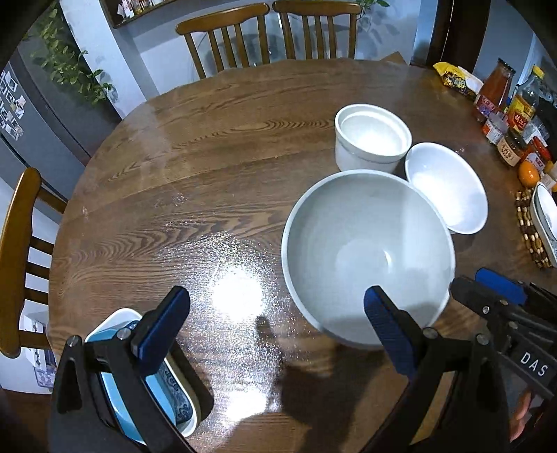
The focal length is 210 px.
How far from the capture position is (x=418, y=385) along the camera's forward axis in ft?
0.137

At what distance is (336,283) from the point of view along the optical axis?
7.19 inches

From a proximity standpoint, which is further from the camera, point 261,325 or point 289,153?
point 289,153

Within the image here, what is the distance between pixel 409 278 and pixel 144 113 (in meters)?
0.565

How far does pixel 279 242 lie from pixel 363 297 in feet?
0.315

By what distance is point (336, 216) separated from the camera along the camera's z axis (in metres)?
0.183

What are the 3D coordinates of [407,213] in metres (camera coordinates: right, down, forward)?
(0.114, -0.013, 0.166)

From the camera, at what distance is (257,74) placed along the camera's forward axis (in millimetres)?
368

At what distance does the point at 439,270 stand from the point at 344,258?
0.286ft

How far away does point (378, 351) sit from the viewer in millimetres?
155

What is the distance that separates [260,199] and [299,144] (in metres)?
0.094

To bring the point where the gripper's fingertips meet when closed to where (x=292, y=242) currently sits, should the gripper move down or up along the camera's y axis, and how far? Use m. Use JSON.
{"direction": "up", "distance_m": 0.024}

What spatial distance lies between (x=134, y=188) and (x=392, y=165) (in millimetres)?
342

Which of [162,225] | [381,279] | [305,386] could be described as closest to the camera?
[305,386]

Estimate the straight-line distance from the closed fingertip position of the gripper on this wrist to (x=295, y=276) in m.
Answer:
0.017

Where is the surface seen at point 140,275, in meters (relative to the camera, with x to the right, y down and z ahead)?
(-0.162, 0.055, 0.207)

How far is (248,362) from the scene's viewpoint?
0.162 meters

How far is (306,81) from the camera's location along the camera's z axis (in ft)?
1.109

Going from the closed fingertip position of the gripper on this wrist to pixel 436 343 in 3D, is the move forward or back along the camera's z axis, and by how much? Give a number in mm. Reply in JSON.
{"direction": "back", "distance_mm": 74}

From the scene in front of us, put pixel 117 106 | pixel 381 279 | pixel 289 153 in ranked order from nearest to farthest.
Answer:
pixel 381 279 < pixel 289 153 < pixel 117 106

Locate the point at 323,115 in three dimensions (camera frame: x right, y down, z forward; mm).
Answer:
(67, -170, 286)

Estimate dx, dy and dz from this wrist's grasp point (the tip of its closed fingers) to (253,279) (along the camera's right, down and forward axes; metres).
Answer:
(-0.024, 0.013, 0.065)

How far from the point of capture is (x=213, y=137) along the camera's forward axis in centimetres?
28.7

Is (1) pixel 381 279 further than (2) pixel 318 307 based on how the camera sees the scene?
Yes

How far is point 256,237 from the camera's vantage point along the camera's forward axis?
0.213 m

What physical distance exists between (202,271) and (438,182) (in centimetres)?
29.4

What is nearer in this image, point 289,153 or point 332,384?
point 332,384
